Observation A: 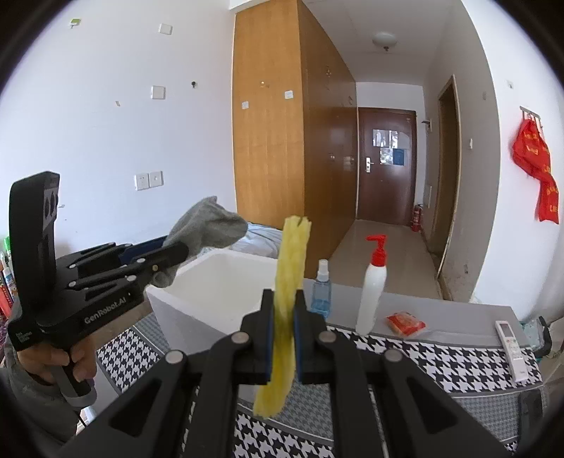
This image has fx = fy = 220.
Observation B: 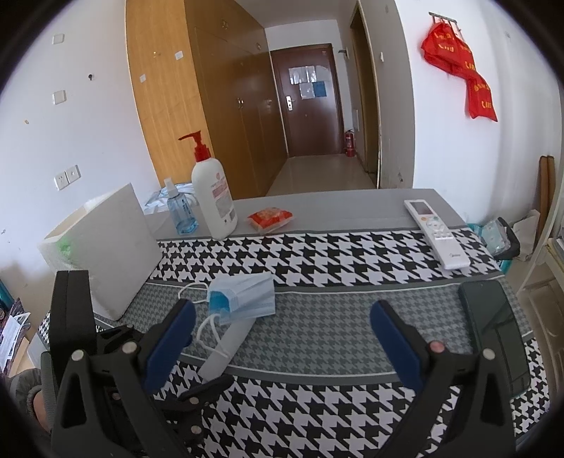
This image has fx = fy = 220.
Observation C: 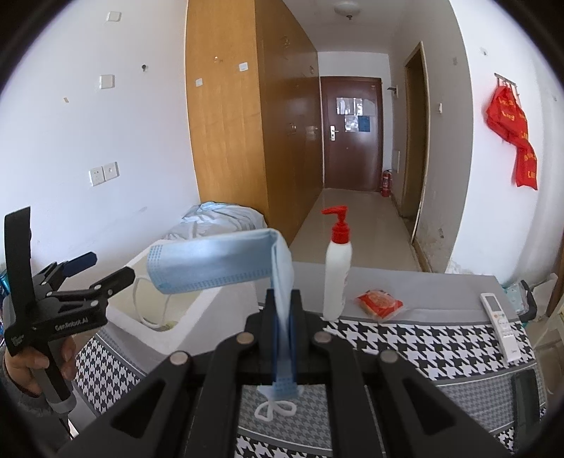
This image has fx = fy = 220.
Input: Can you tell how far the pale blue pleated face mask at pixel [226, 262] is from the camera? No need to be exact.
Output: About 0.12 m.
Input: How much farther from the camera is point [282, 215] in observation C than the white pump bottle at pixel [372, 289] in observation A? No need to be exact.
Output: 1.44 m.
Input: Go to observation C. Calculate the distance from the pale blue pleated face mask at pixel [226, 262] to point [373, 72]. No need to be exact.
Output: About 3.96 m.
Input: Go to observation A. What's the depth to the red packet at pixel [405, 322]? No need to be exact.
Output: About 0.36 m.
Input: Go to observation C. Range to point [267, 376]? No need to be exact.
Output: About 0.06 m.
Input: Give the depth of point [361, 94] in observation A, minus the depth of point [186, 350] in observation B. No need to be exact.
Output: 2.74 m.
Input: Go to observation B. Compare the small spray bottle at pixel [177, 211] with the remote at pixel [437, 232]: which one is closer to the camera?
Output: The remote.
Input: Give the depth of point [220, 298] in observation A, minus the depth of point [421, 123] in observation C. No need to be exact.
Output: -1.48 m.
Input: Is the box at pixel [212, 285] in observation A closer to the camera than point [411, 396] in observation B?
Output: No.
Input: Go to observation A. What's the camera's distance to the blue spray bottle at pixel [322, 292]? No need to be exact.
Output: About 0.43 m.
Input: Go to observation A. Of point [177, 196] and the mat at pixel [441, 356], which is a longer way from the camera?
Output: Point [177, 196].
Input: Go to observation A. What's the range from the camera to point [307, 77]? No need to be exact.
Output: About 1.21 m.
